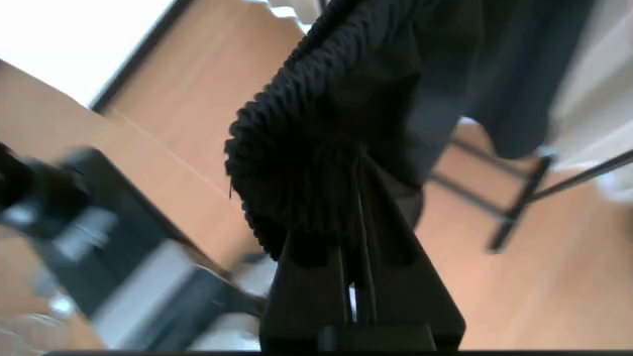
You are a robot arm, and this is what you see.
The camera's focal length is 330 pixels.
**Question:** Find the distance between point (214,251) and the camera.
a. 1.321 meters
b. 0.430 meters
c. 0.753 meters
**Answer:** a.

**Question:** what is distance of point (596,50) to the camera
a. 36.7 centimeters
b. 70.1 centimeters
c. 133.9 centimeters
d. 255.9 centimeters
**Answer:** b.

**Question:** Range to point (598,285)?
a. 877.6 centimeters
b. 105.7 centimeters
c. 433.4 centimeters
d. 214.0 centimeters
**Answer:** b.

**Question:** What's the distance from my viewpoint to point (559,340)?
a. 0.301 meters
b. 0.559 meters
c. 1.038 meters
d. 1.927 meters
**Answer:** c.

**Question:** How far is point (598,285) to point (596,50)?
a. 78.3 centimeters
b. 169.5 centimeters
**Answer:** a.

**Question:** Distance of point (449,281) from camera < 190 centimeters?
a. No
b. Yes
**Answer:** b.

